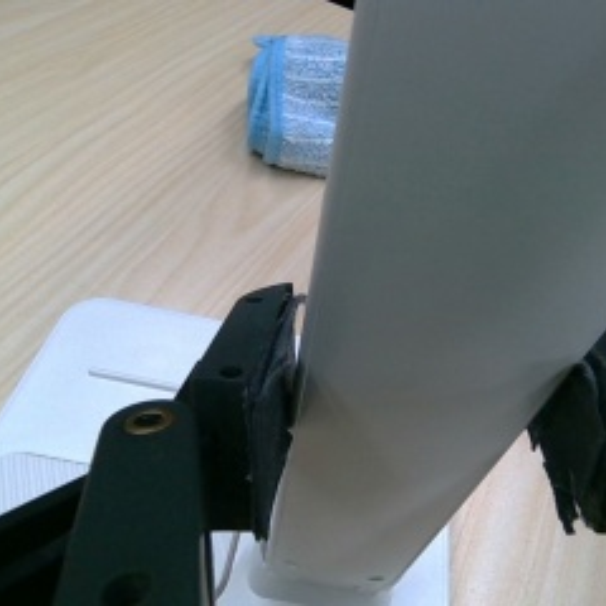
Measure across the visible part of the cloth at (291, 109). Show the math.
True size ≈ 8.1 cm
Endpoints: (282, 168), (303, 36)
Size in the image = √((303 - 282)² + (168 - 36)²) = 134 px
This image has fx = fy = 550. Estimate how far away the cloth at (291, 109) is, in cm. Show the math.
Distance from the camera = focal length · true size / size in the image = 550 · 8.1 / 134 = 33.2 cm
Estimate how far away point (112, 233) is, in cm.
28.1
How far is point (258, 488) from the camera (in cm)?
7.9
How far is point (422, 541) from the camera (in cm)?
14.8
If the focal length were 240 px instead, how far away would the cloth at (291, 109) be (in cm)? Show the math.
Distance from the camera = focal length · true size / size in the image = 240 · 8.1 / 134 = 14.5 cm
